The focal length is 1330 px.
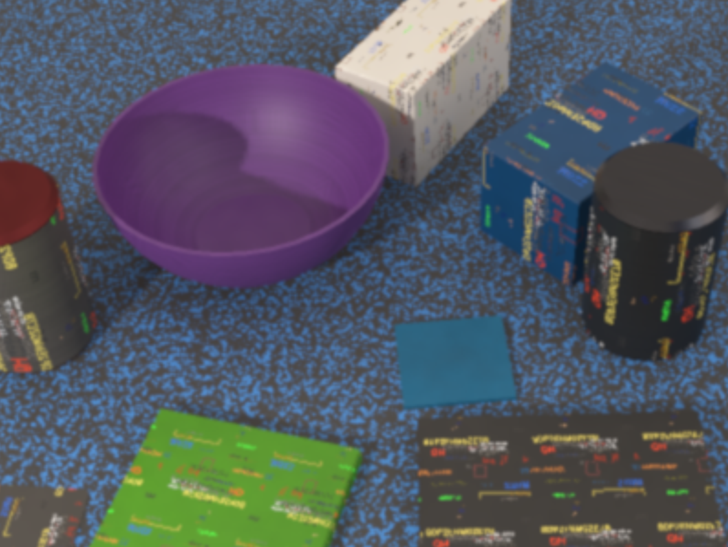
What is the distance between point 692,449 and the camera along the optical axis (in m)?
0.715

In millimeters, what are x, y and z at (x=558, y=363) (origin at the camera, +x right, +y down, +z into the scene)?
(115, 53, 782)

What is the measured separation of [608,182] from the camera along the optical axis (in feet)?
2.386

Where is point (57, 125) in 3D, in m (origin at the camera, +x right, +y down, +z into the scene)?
(-0.220, -0.106, 0.970)

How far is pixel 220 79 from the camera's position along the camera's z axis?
2.930 feet

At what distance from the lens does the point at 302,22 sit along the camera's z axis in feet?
3.432

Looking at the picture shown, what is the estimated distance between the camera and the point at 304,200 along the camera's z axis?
88.9cm

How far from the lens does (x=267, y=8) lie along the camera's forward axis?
106.3 cm

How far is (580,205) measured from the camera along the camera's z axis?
77.9 centimetres

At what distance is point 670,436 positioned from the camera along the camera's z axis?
0.722 meters

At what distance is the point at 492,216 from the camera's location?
84.8 centimetres

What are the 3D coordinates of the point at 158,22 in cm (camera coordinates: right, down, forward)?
(-16.0, -19.4, 105.6)
